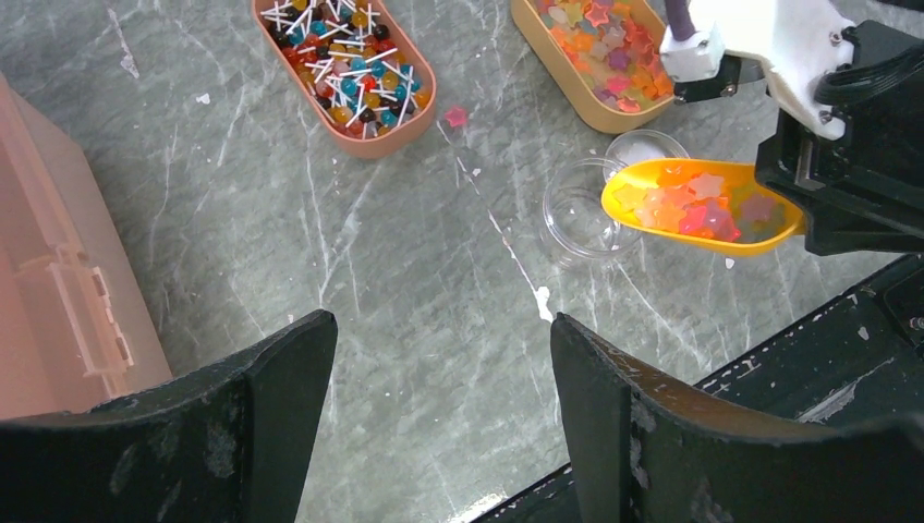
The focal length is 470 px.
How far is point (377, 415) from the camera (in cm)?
37.8
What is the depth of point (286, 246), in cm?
40.4
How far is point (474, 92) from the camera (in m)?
0.447
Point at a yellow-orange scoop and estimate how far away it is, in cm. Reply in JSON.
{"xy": [640, 174], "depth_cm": 33.0}
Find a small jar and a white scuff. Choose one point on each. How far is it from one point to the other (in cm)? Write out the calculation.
Small jar: at (585, 240), depth ≈ 42.1 cm
White scuff: at (126, 62), depth ≈ 43.3 cm
Difference across the image ≈ 45.4 cm
Depth difference = 43.3 − 42.1 = 1.2 cm
Total distance = √(difference across the image² + depth difference²) = √(45.4² + 1.2²) = 45.4 cm
